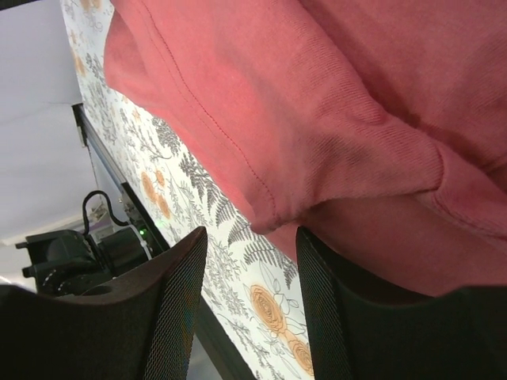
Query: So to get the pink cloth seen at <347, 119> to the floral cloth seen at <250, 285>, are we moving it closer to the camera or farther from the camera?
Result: farther
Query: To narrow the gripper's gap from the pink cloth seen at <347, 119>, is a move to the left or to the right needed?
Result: right
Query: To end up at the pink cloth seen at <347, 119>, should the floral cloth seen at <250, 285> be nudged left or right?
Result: right
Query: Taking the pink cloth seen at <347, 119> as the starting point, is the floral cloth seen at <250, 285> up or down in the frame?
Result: down
